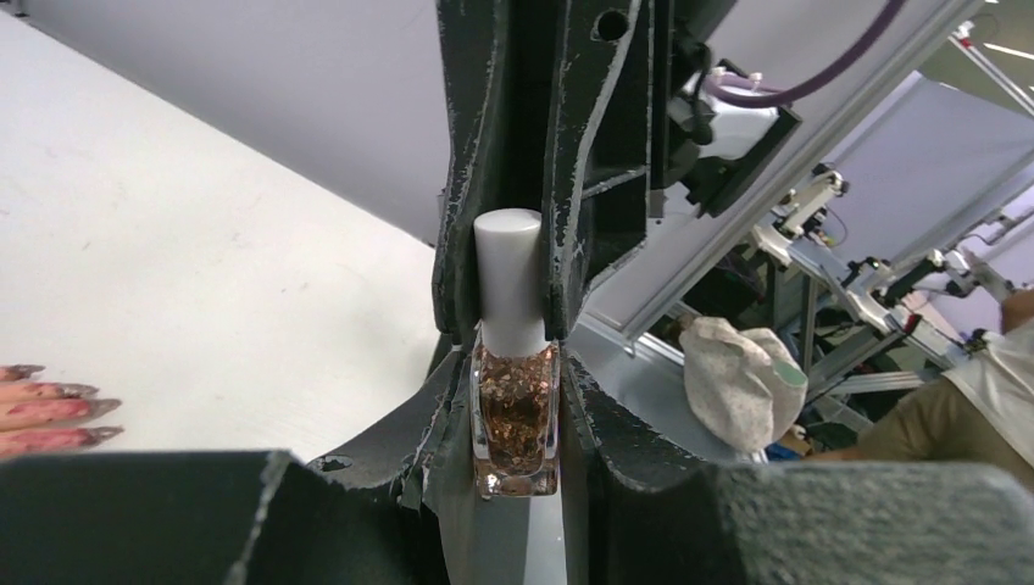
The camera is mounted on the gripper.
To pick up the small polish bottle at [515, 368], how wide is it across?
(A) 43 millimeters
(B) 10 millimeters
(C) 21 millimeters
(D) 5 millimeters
(C) 21 millimeters

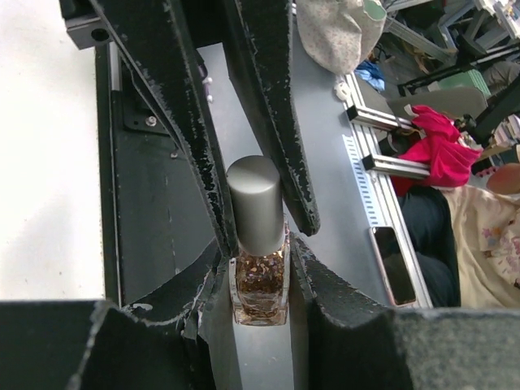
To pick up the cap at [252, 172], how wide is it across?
15 millimeters

